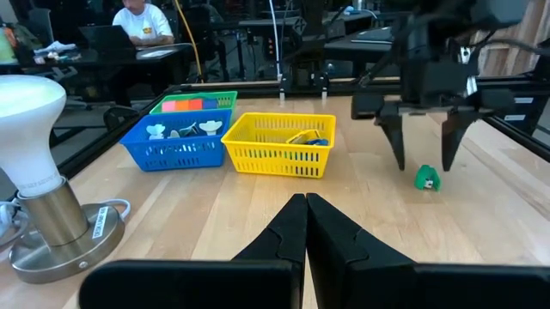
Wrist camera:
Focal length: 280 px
is the blue basket at 198,151 less than 10in across
Answer yes or no.
=> yes
Which way, up or down in the image, would the blue basket at 198,151 have to slide to end up at the green basket at 226,98?
=> up
Compared with the yellow basket at 262,155, is the green basket at 226,98 farther from the camera or closer to it?
=> farther
In the image, going from the green basket at 226,98 to the yellow basket at 262,155, is the direction up or down?
=> down
